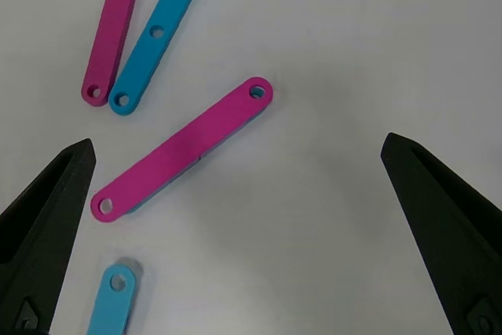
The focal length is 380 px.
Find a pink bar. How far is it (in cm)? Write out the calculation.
Pixel: (102, 68)
Endpoints: (99, 22), (127, 30)
Span in pixels = √((127 − 99)² + (30 − 22)²) = 29 px
Actual span ≈ 2.0 cm
Depth = focal length × actual span ÷ span in pixels = 380 × 2.0 ÷ 29 = 26.2 cm
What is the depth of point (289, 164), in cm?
22.7
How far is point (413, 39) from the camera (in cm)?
23.2
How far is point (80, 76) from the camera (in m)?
0.255
